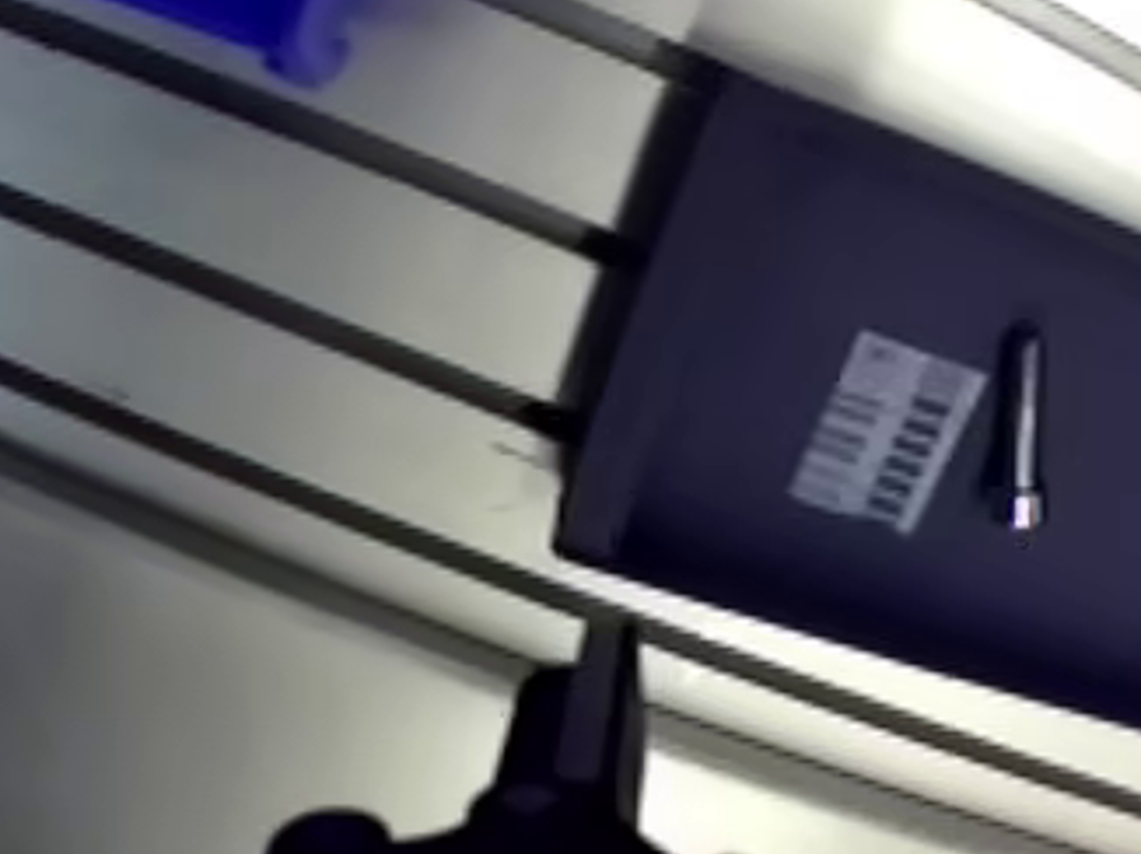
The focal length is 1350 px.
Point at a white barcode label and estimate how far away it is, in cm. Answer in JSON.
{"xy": [901, 400], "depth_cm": 34.5}
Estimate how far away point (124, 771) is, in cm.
39.4
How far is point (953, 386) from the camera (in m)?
0.344
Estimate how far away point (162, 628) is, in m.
0.369
